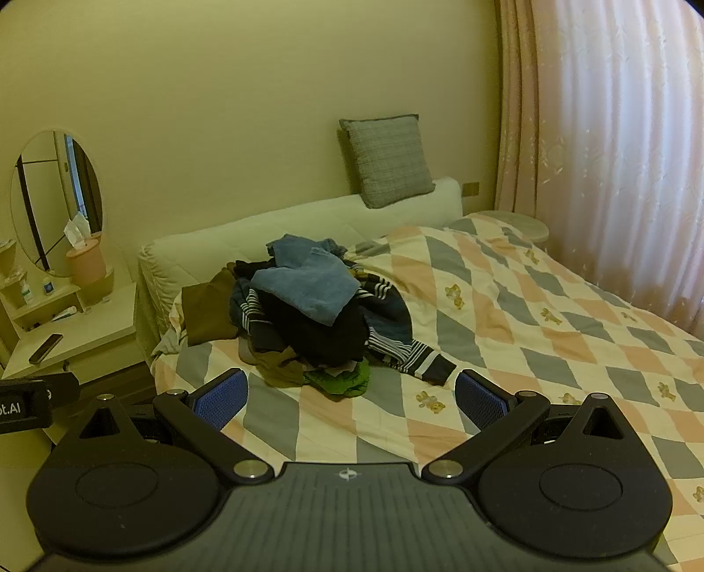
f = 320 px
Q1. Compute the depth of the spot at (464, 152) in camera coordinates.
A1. 1667 millimetres from the camera.

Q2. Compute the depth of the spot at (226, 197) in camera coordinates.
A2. 1137 millimetres from the camera.

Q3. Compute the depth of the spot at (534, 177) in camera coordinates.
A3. 1636 millimetres from the camera.

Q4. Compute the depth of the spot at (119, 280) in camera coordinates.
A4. 1029 millimetres from the camera.

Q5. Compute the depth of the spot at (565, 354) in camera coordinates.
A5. 764 millimetres from the camera.

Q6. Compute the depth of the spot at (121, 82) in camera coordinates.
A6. 732 millimetres from the camera.

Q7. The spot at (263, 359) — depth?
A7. 676 millimetres.

